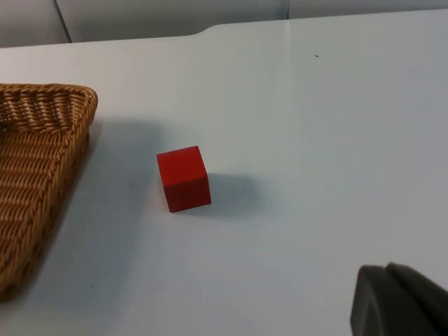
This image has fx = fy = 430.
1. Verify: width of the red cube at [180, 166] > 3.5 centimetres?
yes
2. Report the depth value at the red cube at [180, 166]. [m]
That's 0.470 metres.
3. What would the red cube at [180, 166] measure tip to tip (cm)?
6.7 centimetres, roughly.
